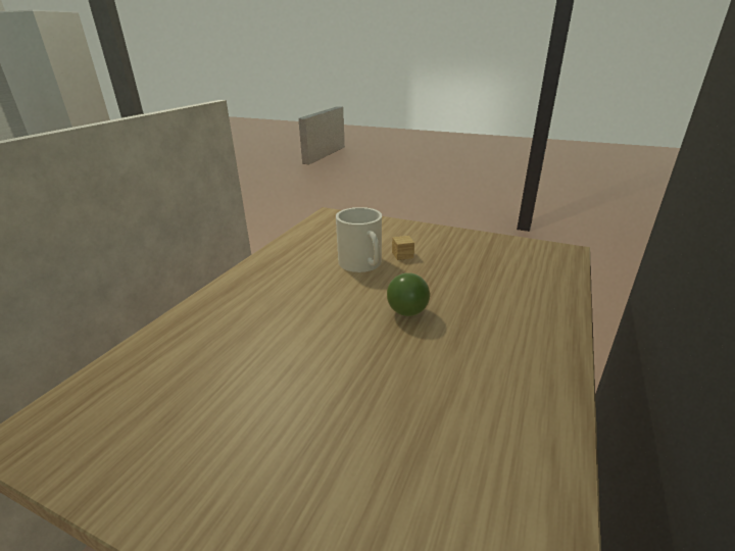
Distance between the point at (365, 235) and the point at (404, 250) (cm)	10.7 cm
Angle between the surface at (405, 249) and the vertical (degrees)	1 deg
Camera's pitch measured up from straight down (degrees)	60 deg
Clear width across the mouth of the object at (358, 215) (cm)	7.8 cm
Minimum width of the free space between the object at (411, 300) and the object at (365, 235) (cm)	8.5 cm
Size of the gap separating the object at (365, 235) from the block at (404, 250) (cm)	3.0 cm
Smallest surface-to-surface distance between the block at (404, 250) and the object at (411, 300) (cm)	15.0 cm
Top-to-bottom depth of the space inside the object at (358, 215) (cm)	9.3 cm
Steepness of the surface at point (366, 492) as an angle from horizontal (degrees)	0 deg
